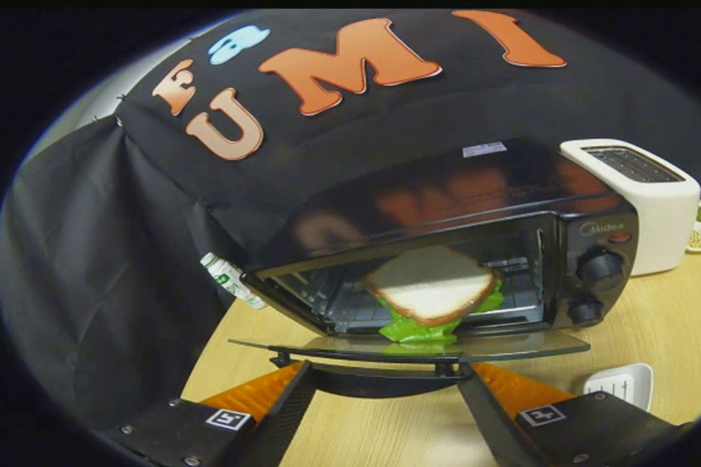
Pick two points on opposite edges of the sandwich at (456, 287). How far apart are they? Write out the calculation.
Actual size ≈ 12.2 cm
Opposite edges: (389, 310), (496, 275)
Size in the image = √((496 - 389)² + (310 - 275)²) = 113 px
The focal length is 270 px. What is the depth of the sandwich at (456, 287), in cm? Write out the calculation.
Distance from the camera = focal length · actual size / size in the image = 270 · 12.2 / 113 = 29.2 cm
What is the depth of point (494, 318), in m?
0.276
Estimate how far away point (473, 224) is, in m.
0.175
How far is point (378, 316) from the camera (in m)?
0.357
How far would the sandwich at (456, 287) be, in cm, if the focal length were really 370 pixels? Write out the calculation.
Distance from the camera = focal length · actual size / size in the image = 370 · 12.2 / 113 = 39.9 cm
